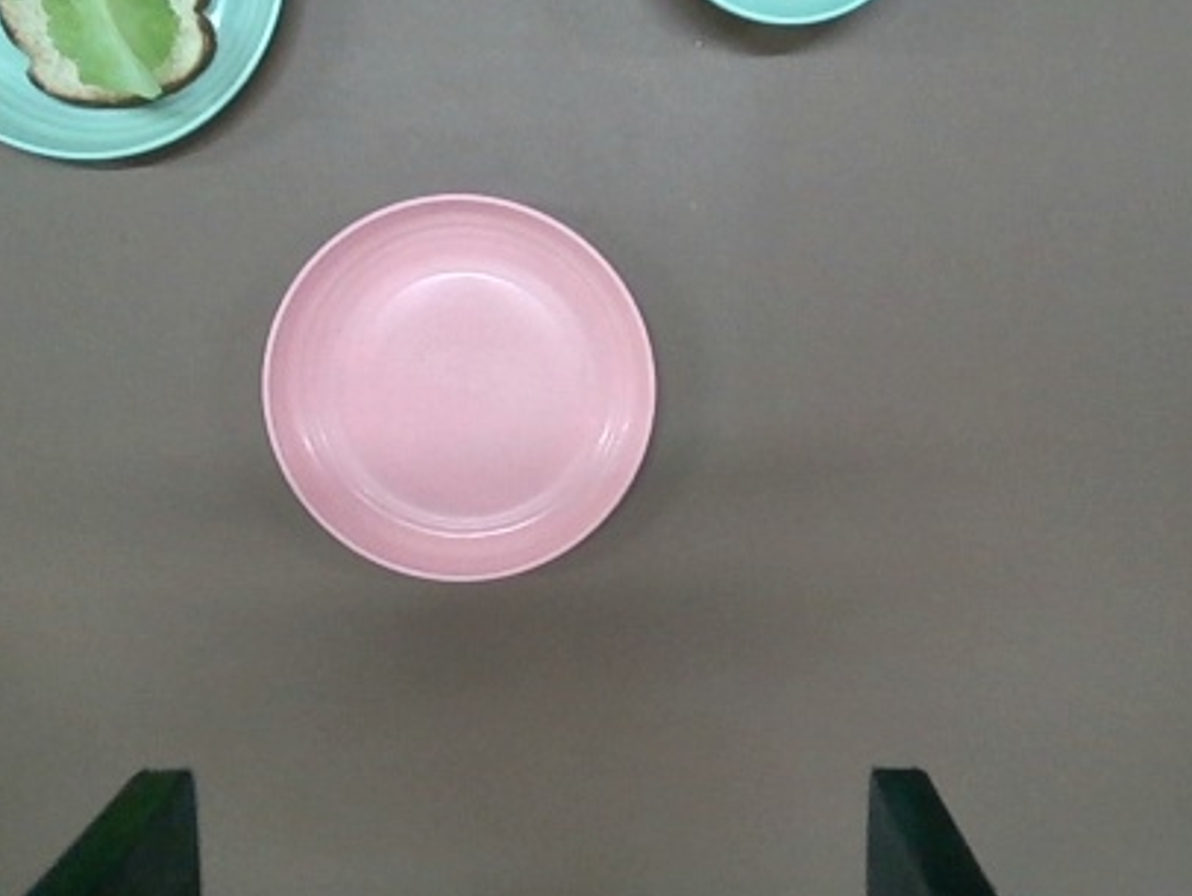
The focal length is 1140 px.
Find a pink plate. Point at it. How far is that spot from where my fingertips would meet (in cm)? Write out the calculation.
Where the fingertips would meet: at (536, 795), depth ≈ 16.4 cm
Pink plate: at (462, 389), depth ≈ 59.9 cm
Forward = object depth − fingertip depth = 59.9 − 16.4 = 43.5 cm
Right of the fingertips ≈ -6.6 cm
Down from the fingertips ≈ -5.0 cm
Total distance = √(forward² + right² + down²) = √(43.5² + (-6.6)² + (-5.0)²) = 44.3 cm
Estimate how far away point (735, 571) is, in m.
0.619
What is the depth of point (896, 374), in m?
0.611
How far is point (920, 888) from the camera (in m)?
0.122
